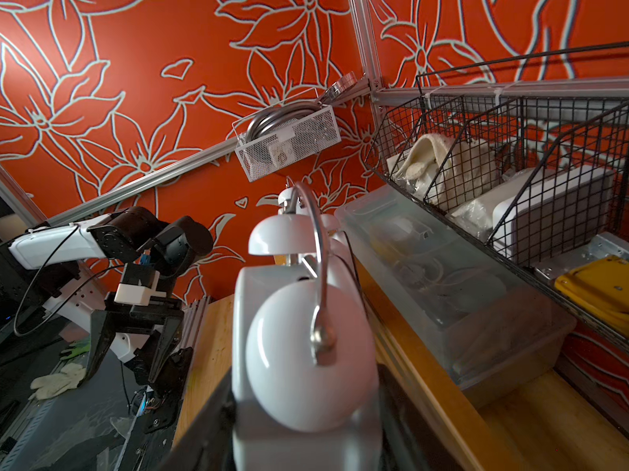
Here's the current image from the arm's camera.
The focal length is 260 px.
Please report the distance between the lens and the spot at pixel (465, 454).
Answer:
The z-distance from the camera to the spot at pixel (465, 454) is 16.1 cm.
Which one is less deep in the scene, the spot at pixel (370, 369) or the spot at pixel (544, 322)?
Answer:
Between the spot at pixel (370, 369) and the spot at pixel (544, 322), the lens is nearest to the spot at pixel (370, 369).
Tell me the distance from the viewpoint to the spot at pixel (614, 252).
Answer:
Looking through the camera, the spot at pixel (614, 252) is about 24.5 cm away.
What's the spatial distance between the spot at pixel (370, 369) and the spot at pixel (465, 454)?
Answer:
The Euclidean distance from the spot at pixel (370, 369) to the spot at pixel (465, 454) measures 14.4 cm.
